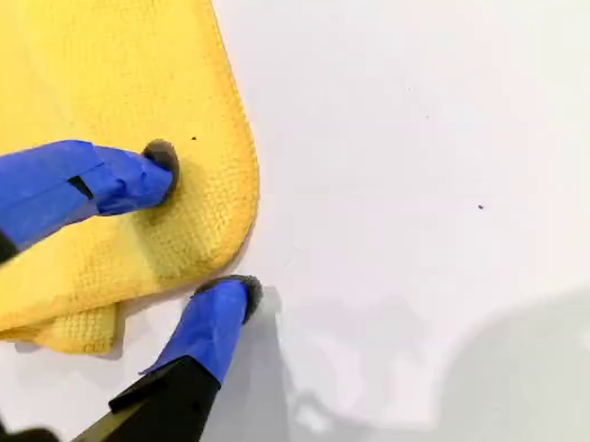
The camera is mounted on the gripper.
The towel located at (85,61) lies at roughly 16.8 cm from the camera.
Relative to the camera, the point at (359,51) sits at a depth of 13.0 cm.
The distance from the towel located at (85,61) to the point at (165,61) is 3.1 cm.
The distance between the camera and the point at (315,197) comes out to 13.6 cm.
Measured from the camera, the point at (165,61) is 15.8 cm away.
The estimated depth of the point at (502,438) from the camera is 12.1 cm.
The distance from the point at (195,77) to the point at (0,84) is 8.5 cm.
